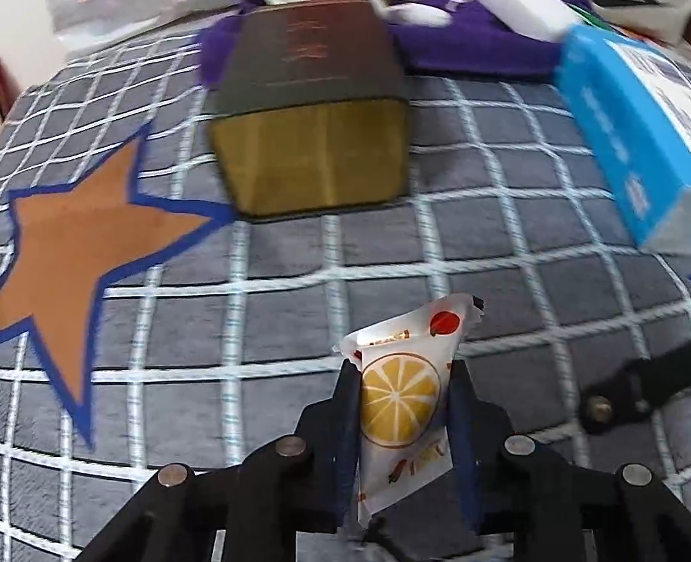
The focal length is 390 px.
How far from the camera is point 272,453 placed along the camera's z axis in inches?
3.10

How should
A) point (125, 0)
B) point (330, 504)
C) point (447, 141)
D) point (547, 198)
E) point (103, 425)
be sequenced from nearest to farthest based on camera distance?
point (330, 504) < point (103, 425) < point (547, 198) < point (447, 141) < point (125, 0)

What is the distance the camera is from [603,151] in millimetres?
182

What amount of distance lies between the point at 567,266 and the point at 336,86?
12.6 centimetres

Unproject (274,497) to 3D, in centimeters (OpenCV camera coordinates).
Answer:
(-1.5, 4.0, 6.5)

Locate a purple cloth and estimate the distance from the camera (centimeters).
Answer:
(473, 41), 20.9 centimeters

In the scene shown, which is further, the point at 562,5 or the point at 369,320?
the point at 562,5

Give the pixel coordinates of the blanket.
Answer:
[282, 289]

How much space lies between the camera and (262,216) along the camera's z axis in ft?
0.586

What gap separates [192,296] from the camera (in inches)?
6.25

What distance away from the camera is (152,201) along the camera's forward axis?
0.188m

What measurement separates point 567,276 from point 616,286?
27 millimetres

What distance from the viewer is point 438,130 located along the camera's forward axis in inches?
8.11

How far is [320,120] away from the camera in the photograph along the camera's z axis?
0.441ft

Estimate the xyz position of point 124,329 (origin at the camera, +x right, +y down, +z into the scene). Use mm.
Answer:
(-98, 21, 151)

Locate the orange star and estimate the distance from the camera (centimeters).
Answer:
[72,244], 17.7 centimeters

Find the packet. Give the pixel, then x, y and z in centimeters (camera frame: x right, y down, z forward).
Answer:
(403, 397), at (1.6, 3.3, 10.5)

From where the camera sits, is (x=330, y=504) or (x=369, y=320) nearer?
(x=330, y=504)

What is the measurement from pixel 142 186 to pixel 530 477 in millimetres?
219

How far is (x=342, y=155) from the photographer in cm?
15.1

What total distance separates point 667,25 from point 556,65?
34.8 cm
